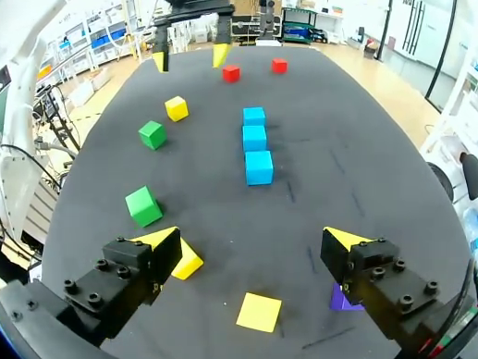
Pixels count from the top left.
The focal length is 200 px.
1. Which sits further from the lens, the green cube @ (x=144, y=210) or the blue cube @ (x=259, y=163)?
The blue cube
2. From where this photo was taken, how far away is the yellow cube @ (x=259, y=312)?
120 millimeters
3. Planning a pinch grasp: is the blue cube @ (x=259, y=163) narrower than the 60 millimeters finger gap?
Yes
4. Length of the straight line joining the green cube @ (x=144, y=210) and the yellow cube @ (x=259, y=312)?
151 millimeters
